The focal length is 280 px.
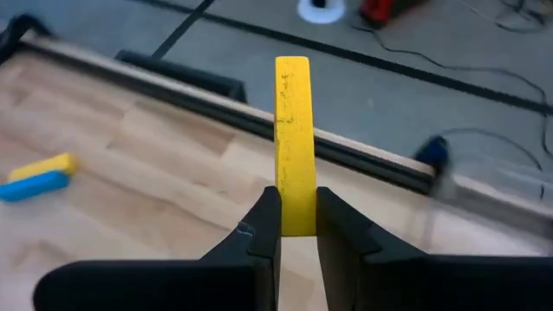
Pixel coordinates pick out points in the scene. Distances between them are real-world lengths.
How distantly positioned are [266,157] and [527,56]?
6.326 ft

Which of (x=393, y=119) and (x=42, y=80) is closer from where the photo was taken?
(x=42, y=80)

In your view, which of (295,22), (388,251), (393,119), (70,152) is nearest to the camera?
(388,251)

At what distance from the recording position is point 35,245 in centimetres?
33.3

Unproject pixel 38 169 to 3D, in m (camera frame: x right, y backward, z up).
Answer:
(-0.307, -0.359, -0.018)

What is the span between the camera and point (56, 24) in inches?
74.71

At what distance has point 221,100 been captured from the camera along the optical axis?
409 millimetres

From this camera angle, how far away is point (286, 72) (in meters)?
0.12

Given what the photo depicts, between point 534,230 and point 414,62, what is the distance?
58.64 inches

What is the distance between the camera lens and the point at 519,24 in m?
1.68

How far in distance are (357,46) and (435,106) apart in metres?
0.56

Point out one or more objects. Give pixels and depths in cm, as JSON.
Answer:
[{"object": "yellow block", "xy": [294, 130], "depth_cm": 11.3}]

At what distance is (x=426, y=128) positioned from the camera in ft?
4.48

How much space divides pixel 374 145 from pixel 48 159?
4.052 feet

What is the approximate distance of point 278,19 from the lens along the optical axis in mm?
1801

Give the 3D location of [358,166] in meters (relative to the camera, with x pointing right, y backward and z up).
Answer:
(0.103, -0.354, -0.014)

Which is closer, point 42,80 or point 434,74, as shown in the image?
point 42,80

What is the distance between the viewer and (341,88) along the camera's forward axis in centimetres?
151.0
